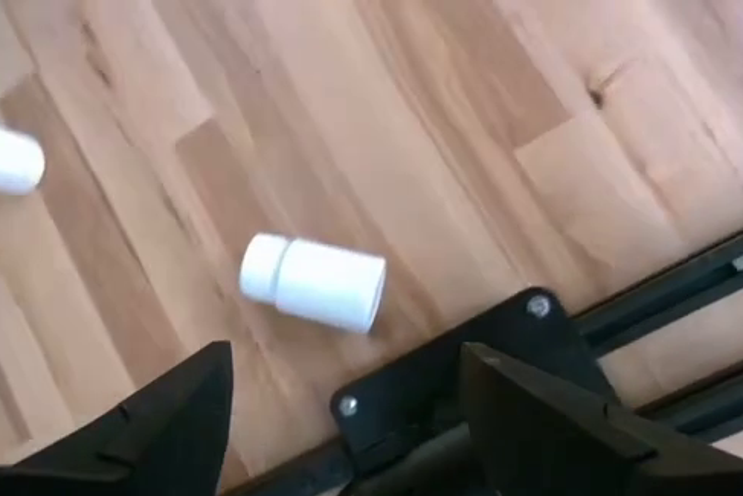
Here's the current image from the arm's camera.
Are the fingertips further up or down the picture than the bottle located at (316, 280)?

The fingertips are further down in the picture.

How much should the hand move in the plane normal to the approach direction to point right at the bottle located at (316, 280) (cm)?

Aligning the claw with the bottle located at (316, 280) in the tool frame takes 0.6 cm to the left and 3.2 cm down.

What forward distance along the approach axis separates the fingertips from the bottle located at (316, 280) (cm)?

The approach depth from the fingertips to the bottle located at (316, 280) is about 13.3 cm.

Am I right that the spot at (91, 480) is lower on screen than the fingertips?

Yes.

